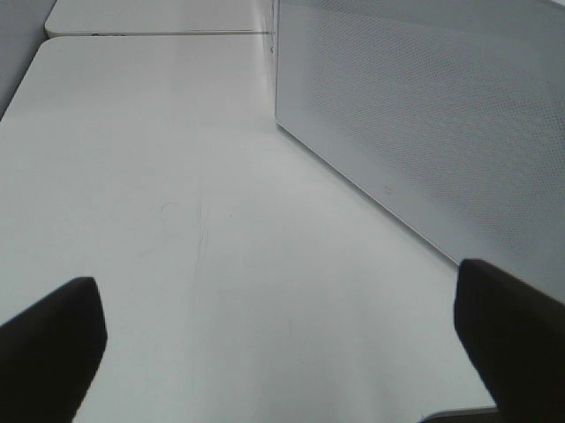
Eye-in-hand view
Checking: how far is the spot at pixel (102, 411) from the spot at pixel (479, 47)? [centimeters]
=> 37.1 cm
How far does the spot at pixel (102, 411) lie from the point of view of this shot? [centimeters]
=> 32.6 cm
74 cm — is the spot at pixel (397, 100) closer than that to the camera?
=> yes
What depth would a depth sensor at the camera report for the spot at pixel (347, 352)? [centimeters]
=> 35.8 cm
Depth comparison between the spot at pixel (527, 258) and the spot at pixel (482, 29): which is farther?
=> the spot at pixel (527, 258)
